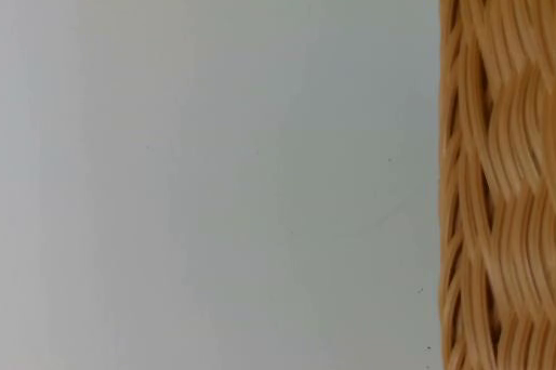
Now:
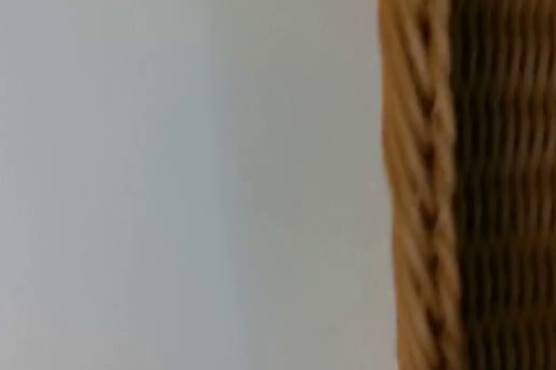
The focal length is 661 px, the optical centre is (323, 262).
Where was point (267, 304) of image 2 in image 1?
[302, 280]
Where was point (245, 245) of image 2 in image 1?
[290, 231]
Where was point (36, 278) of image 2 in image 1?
[127, 236]
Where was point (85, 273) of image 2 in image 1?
[165, 237]
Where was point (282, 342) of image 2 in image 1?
[311, 312]
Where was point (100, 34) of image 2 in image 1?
[199, 56]
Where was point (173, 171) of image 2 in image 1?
[241, 167]
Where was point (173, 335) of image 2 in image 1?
[226, 295]
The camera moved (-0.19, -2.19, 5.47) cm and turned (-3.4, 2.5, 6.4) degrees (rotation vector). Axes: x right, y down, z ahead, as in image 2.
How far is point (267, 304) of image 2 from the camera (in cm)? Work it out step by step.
Match in image 1: (302, 280)
Lens distortion: small
Without the rotation = (302, 280) rotated by (3.4, -2.5, -6.4) degrees = (273, 245)
Shift in y = 245 - 304 = -59 px
Pixels from centre = 245 - 262 = -17 px
Depth = (focal length · move down - pixels from centre · move ahead) / shift = (661 · (-2.19) - (-17) · 5.47) / (-59) = (-1447.59 - (-92.99)) / (-59) = -1354.6 / (-59) = 23.0 cm
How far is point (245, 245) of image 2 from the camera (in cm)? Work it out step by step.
Match in image 1: (290, 231)
Lens distortion: small
Without the rotation = (290, 231) rotated by (3.4, -2.5, -6.4) degrees = (255, 197)
Shift in y = 197 - 245 = -48 px
Pixels from centre = 197 - 262 = -65 px
Depth = (focal length · move down - pixels from centre · move ahead) / shift = (661 · (-2.19) - (-65) · 5.47) / (-48) = (-1447.59 - (-355.55)) / (-48) = -1092.04 / (-48) = 22.8 cm
